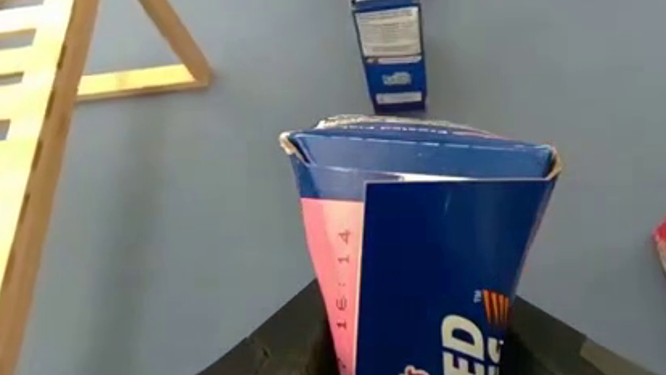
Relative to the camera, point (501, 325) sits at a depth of 6.9 centimeters.
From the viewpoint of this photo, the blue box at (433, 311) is 6.8 centimeters away.
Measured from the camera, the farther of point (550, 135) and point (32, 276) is point (550, 135).
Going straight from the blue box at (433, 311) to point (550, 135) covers 34.5 centimeters.
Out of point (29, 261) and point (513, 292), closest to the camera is point (513, 292).
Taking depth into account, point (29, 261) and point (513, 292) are 22.6 centimeters apart.
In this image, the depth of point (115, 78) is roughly 46.6 centimeters.
